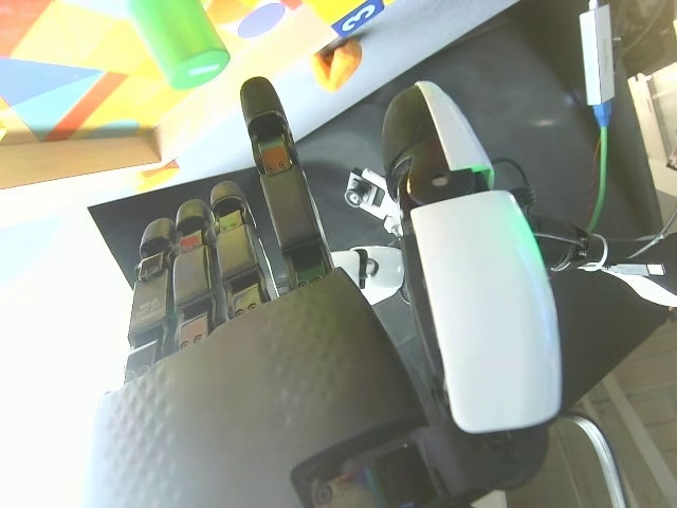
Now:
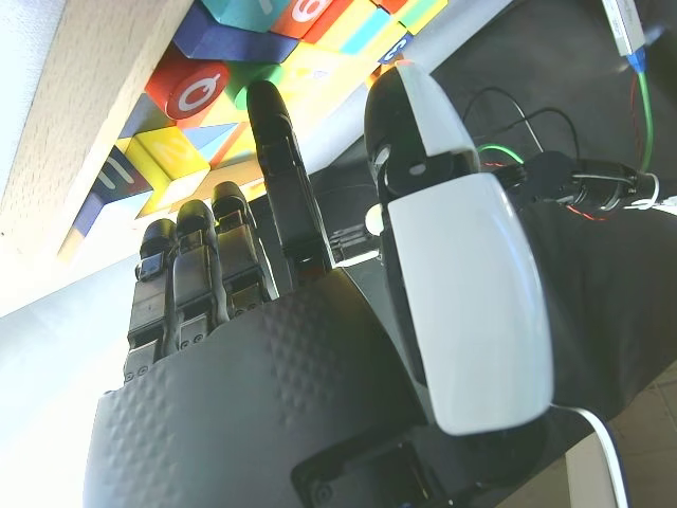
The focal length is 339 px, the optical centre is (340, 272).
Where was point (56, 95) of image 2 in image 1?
out of view
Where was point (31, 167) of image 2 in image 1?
out of view
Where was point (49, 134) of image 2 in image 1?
out of view
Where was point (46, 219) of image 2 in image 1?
out of view
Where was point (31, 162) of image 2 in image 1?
out of view
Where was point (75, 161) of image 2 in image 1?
out of view
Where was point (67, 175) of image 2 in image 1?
out of view
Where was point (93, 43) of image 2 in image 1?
out of view
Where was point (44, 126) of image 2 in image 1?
out of view
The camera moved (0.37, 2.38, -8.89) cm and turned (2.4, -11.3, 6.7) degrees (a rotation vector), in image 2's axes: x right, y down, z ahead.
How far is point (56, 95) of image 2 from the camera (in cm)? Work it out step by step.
Same point in image 1: out of view, so can't triangulate
Depth by eye ≈ 11.6 cm
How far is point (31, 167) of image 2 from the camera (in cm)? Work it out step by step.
Same point in image 1: out of view, so can't triangulate
Depth by eye ≈ 13.2 cm
